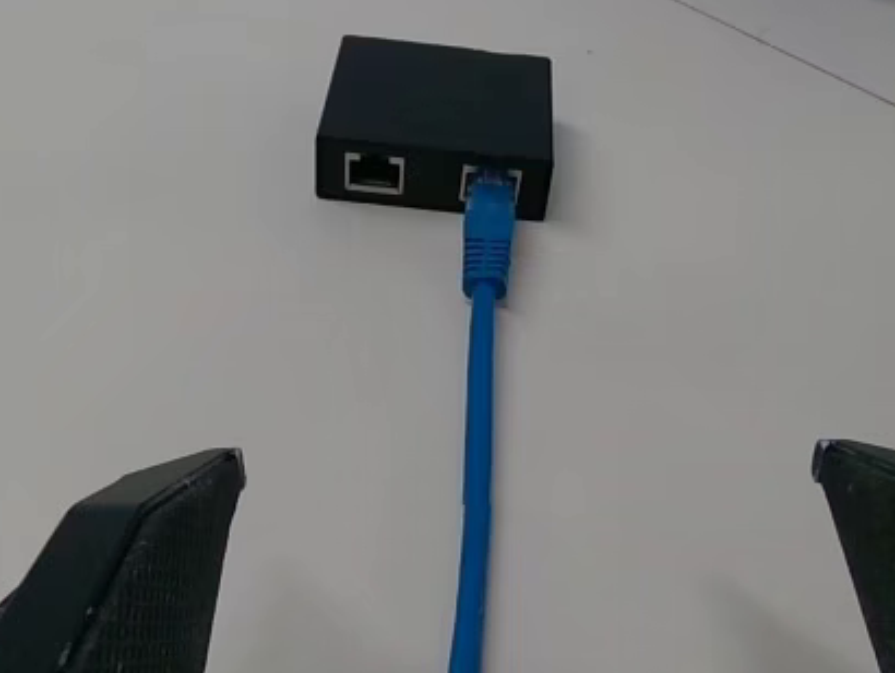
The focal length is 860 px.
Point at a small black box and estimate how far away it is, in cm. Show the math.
Pixel: (420, 116)
Opposite edges: (324, 115), (551, 140)
Size in the image = sqrt((551 - 324)**2 + (140 - 115)**2) = 228 px
Real size ~ 5.3 cm
Depth = focal length * real size / size in the image = 860 * 5.3 / 228 = 20.0 cm
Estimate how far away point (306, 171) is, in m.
0.215
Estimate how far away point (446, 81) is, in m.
0.211
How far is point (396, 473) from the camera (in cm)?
15.5
